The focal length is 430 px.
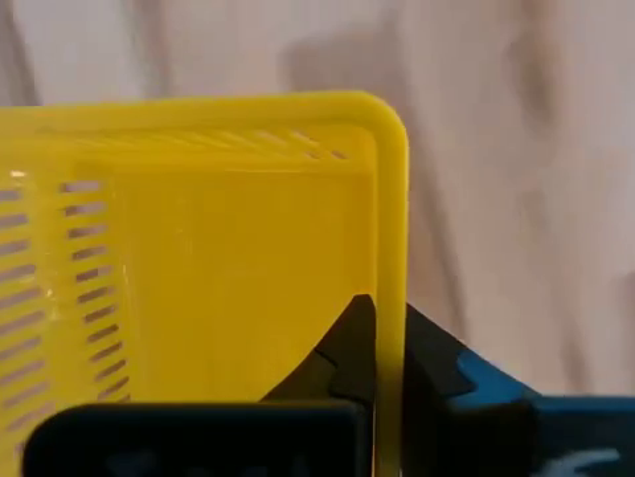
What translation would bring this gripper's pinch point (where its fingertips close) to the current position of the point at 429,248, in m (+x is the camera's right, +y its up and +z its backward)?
(0.024, 0.016, -0.042)

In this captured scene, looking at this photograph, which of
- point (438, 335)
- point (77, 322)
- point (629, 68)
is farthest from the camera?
point (77, 322)

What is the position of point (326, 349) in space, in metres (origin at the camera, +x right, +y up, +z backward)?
(0.002, -0.019, -0.075)

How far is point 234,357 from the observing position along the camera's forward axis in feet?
0.556

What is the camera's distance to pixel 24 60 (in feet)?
0.514

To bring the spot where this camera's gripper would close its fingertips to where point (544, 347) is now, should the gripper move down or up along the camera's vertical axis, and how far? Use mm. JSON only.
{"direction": "down", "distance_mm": 20}

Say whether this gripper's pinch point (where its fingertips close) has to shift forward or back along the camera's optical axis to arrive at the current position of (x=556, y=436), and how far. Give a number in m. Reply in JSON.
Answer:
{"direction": "back", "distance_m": 0.074}

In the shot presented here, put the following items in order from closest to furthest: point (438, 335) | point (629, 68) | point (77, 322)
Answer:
point (438, 335), point (629, 68), point (77, 322)

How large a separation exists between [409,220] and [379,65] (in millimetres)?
53

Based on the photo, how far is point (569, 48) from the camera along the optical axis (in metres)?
0.133

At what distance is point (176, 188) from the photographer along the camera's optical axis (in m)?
0.161

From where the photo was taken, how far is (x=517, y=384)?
63 mm

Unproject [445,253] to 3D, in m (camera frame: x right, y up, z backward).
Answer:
(0.045, -0.005, -0.150)

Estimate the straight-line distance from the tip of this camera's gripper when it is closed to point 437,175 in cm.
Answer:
6.0

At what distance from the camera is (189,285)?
16.8 cm

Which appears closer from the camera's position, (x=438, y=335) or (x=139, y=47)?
(x=438, y=335)

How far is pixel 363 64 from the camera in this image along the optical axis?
0.142 metres

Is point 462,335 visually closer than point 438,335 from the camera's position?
No

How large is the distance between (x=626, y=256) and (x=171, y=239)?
0.535 ft

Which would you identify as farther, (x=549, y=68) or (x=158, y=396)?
(x=158, y=396)

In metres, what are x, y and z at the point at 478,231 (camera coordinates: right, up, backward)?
(0.056, 0.003, -0.147)

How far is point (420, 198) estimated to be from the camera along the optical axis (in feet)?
0.483

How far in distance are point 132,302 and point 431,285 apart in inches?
4.62

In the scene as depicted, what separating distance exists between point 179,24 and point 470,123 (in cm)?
10.4

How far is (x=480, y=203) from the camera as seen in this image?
0.145 m

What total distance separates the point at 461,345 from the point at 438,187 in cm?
8.0

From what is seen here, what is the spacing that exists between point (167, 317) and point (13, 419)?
56mm
